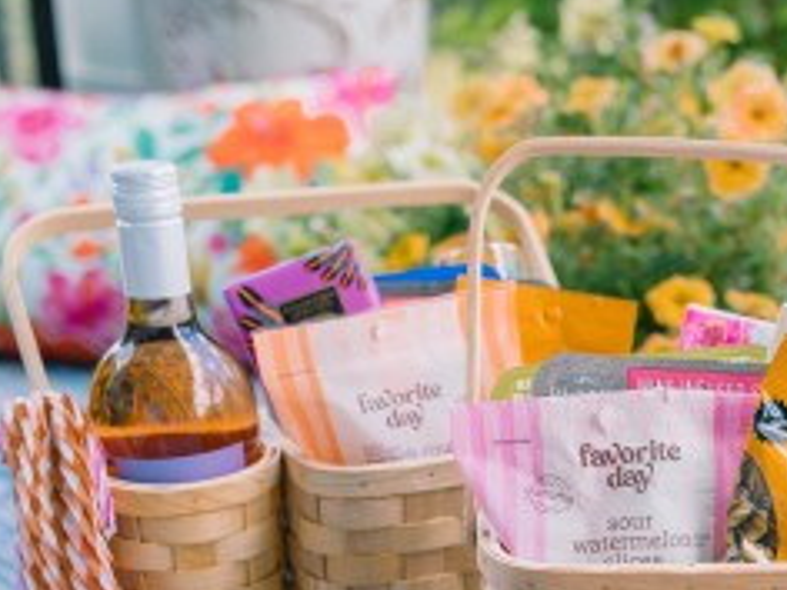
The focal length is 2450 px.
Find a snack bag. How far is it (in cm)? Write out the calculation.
Location: (605, 475)
Edge pixels: (465, 475), (735, 471)
Size in the image = √((735 − 465)² + (475 − 471)²) = 270 px
Physical size ≈ 11.8 cm
Depth = focal length × physical size ÷ size in the image = 2450 × 11.8 ÷ 270 = 107.1 cm
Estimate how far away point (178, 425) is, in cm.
115.9
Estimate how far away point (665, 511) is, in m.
1.075
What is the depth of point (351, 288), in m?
1.205
